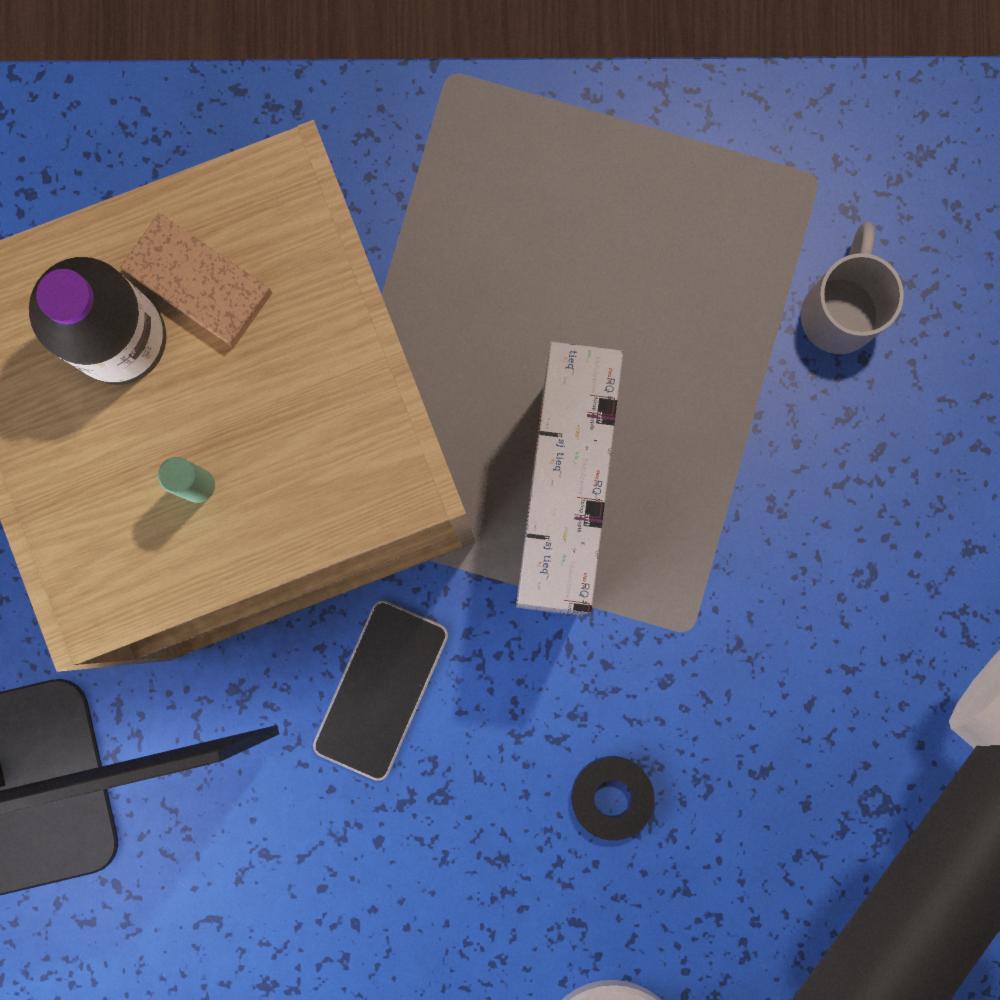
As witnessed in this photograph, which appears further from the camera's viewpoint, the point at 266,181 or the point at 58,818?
the point at 58,818

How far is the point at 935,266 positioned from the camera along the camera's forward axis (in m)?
1.770

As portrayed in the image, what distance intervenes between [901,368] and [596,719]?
40.6 centimetres

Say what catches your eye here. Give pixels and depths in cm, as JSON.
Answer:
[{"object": "mug", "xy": [853, 299], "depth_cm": 176.4}]

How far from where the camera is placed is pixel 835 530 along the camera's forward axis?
1.755 meters

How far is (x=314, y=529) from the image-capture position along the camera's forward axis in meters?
1.309

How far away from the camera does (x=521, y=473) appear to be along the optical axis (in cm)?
175.8

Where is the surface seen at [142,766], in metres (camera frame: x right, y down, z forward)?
(-0.238, 0.177, 1.342)

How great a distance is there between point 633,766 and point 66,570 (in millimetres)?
601

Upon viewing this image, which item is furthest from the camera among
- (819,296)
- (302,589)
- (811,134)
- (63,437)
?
(811,134)

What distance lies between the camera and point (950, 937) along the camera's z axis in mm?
1153

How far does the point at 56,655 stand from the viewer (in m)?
1.304

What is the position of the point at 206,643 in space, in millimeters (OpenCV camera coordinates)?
(-253, 124, 1738)

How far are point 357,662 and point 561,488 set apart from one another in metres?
0.347

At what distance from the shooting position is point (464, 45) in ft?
8.982

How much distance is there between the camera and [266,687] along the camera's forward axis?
1747 mm

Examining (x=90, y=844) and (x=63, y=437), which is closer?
(x=63, y=437)

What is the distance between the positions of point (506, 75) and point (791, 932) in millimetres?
787
